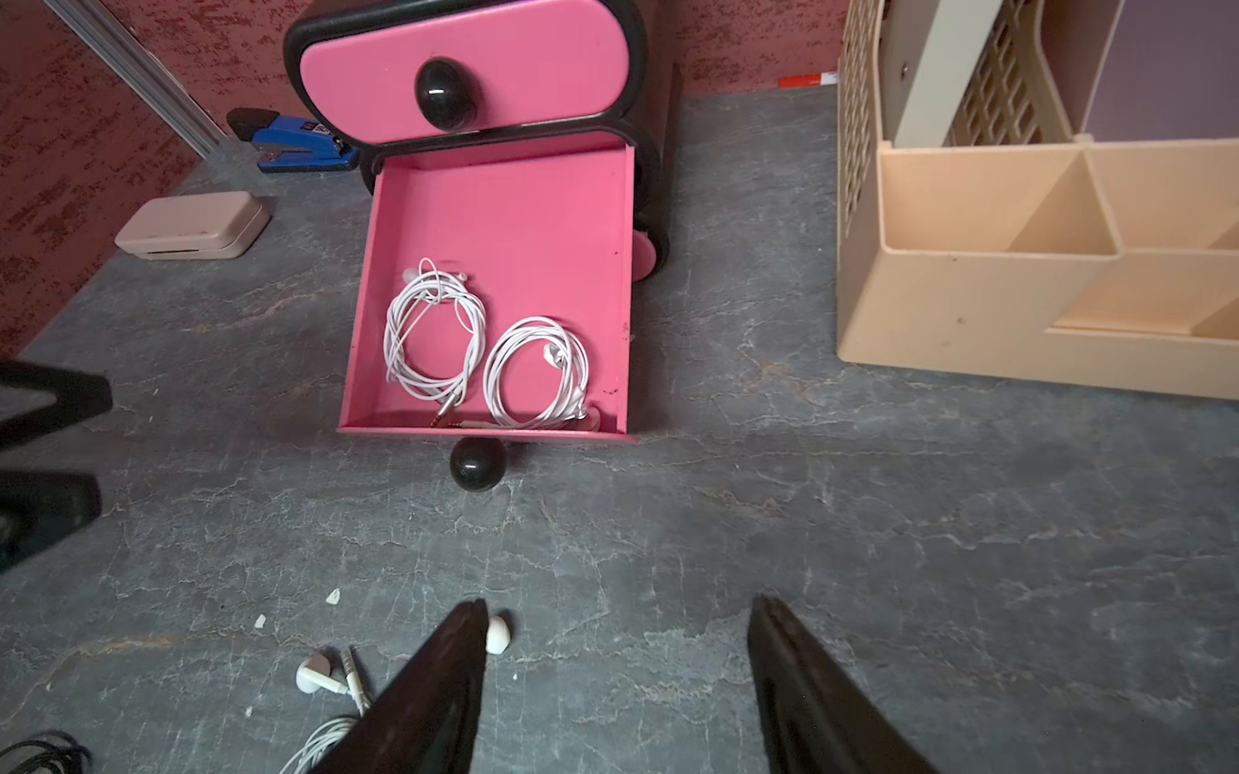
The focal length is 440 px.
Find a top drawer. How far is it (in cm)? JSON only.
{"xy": [548, 60], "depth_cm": 20.9}
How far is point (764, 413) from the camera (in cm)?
26.6
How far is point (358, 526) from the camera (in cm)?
28.5
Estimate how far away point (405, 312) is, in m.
0.288
